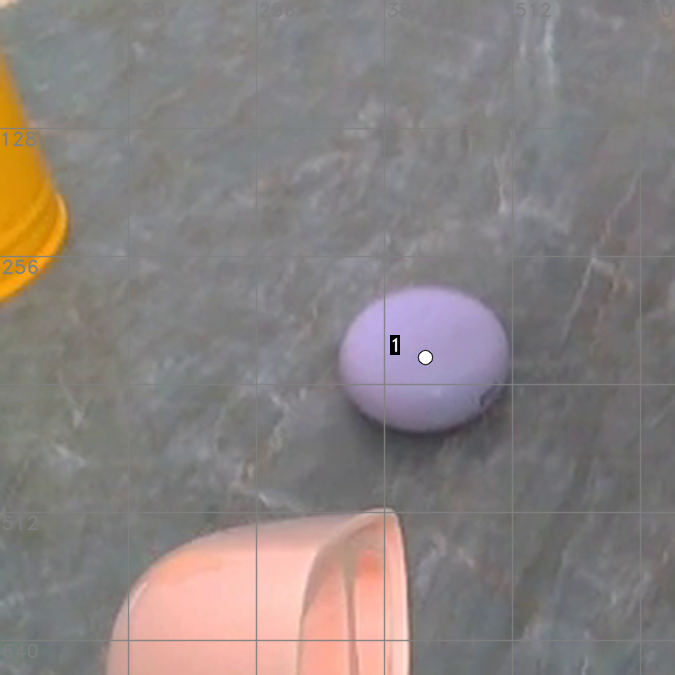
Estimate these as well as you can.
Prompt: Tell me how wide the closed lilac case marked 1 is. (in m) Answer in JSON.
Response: {"result_m": 0.048}

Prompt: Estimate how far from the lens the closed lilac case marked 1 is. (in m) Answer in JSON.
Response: {"result_m": 0.314}

